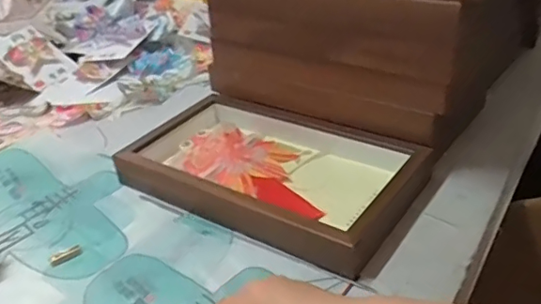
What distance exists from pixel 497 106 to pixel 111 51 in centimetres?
85.3

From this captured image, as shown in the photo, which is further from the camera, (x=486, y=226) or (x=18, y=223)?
(x=18, y=223)

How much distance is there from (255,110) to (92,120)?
290 millimetres

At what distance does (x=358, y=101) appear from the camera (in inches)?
27.02

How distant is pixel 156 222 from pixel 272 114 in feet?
0.773

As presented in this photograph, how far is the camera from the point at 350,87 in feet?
2.236

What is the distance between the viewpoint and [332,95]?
27.76 inches

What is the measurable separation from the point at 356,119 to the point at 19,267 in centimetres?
43.7

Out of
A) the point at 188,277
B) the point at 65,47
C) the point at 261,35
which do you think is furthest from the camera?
the point at 65,47

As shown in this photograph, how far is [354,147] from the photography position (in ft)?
2.287

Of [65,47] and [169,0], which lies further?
[169,0]

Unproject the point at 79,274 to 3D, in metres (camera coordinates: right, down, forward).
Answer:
(-0.206, 0.132, 0.584)

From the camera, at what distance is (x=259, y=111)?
78.7 centimetres

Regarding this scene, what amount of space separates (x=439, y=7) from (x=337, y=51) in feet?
0.482

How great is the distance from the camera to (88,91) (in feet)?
3.251

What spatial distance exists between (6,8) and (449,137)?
0.925 m

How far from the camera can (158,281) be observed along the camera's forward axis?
564 mm

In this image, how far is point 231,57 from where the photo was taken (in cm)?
77.8

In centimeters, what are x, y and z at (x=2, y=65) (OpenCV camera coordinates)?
(-51.7, -16.8, 104.7)

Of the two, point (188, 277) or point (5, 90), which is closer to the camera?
point (188, 277)

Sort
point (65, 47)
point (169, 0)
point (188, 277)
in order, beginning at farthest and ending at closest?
point (169, 0) → point (65, 47) → point (188, 277)

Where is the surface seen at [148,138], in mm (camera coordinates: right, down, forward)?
(-162, -18, 722)

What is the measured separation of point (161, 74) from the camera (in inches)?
40.06
